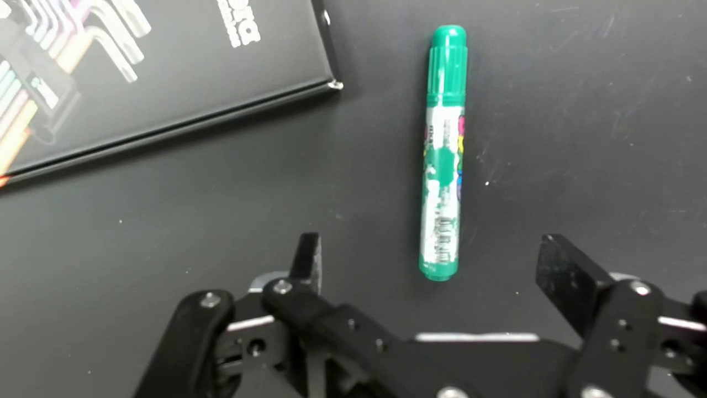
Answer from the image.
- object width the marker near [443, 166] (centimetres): 1.8
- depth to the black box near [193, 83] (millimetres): 166
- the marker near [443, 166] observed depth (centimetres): 18.7
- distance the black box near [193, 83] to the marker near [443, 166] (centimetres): 11.3
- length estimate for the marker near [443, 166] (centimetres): 11.9
